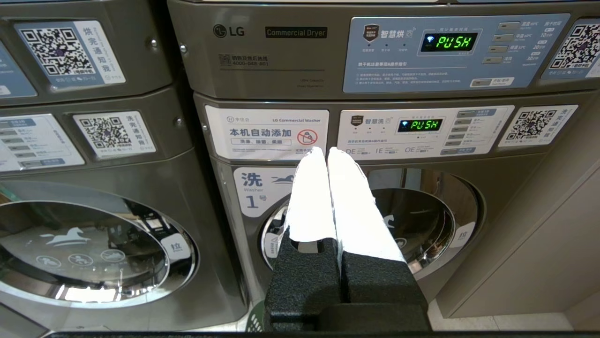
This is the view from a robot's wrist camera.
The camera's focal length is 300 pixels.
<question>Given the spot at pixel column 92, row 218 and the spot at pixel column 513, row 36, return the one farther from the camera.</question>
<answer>The spot at pixel column 92, row 218.</answer>
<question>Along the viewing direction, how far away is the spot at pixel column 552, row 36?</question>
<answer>15.9 inches.</answer>
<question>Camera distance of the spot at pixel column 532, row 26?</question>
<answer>15.3 inches.</answer>
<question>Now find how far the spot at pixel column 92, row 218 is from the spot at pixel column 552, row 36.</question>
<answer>33.9 inches.</answer>
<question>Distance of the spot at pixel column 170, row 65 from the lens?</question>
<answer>18.2 inches.</answer>
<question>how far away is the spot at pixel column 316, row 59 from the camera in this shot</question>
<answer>15.8 inches.</answer>
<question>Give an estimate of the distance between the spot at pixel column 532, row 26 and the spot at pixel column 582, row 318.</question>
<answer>51.0 inches.</answer>
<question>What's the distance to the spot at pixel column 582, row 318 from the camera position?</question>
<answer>44.9 inches.</answer>
